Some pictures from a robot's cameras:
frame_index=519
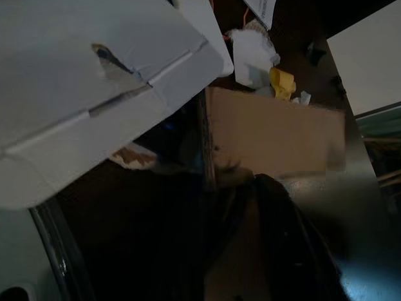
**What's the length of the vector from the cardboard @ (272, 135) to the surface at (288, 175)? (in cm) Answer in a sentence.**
The estimated distance from the surface at (288, 175) to the cardboard @ (272, 135) is 2.4 centimetres.

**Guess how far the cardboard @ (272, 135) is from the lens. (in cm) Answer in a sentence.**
Looking through the camera, the cardboard @ (272, 135) is about 11.8 centimetres away.

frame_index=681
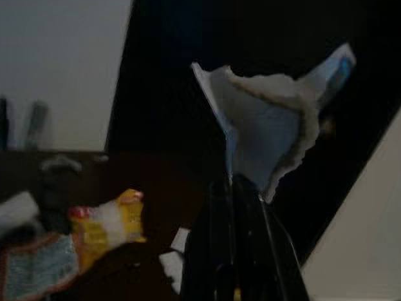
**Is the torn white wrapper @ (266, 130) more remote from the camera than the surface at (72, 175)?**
nope

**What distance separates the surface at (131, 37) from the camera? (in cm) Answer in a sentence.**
The image puts the surface at (131, 37) at a depth of 72.0 centimetres.

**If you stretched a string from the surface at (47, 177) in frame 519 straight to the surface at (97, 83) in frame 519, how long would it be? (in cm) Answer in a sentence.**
Between the surface at (47, 177) in frame 519 and the surface at (97, 83) in frame 519, the distance is 2.9 centimetres.

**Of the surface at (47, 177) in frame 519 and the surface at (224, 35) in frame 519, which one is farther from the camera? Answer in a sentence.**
Of the surface at (224, 35) in frame 519 and the surface at (47, 177) in frame 519, the camera is farther from the surface at (224, 35) in frame 519.

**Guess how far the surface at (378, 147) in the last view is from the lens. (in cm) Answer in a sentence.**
Relative to the camera, the surface at (378, 147) in the last view sits at a depth of 88.8 centimetres.

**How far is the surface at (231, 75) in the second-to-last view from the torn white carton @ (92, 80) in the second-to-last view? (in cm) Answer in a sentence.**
Between the surface at (231, 75) in the second-to-last view and the torn white carton @ (92, 80) in the second-to-last view, the distance is 8.7 centimetres.

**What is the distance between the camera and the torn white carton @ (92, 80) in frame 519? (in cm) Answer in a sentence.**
The torn white carton @ (92, 80) in frame 519 appears at a camera distance of 7.4 centimetres.

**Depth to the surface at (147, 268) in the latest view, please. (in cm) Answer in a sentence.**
The surface at (147, 268) in the latest view sits 35.0 centimetres from the camera.

